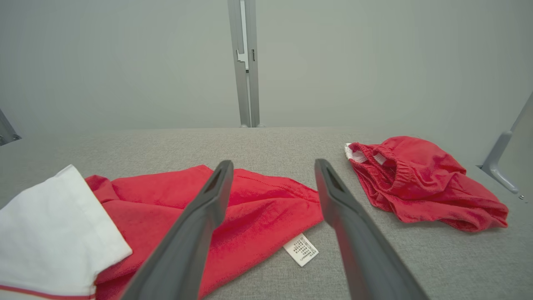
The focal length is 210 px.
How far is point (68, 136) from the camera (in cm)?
47.2
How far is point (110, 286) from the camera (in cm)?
18.0
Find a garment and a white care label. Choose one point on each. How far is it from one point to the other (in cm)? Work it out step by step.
Garment: at (417, 184), depth ≈ 23.7 cm
White care label: at (302, 251), depth ≈ 21.4 cm
Gap across the image ≈ 15.4 cm
Depth gap = 23.7 - 21.4 = 2.3 cm
Total distance = √(gap across the image² + depth gap²) = √(15.4² + 2.3²) = 15.6 cm
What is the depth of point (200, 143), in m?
0.41
